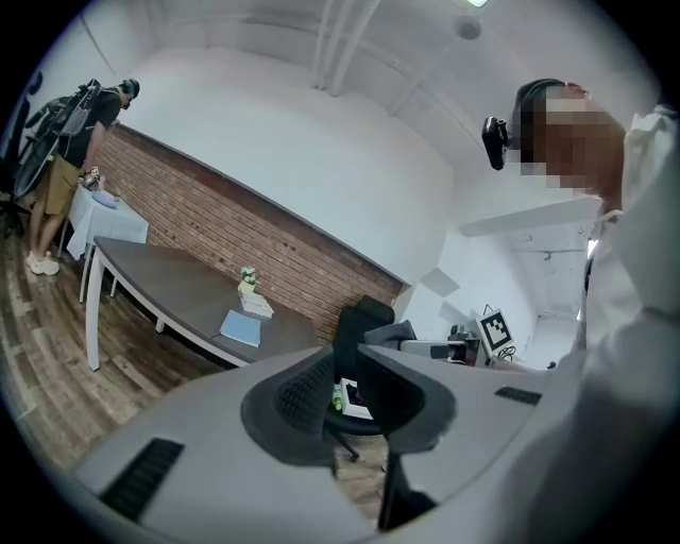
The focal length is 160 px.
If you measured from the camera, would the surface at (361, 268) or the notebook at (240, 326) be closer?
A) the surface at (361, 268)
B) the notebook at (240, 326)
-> B
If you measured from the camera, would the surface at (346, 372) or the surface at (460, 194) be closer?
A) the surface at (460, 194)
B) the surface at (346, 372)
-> B
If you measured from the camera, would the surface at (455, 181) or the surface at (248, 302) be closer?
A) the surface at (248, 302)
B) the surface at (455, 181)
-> A
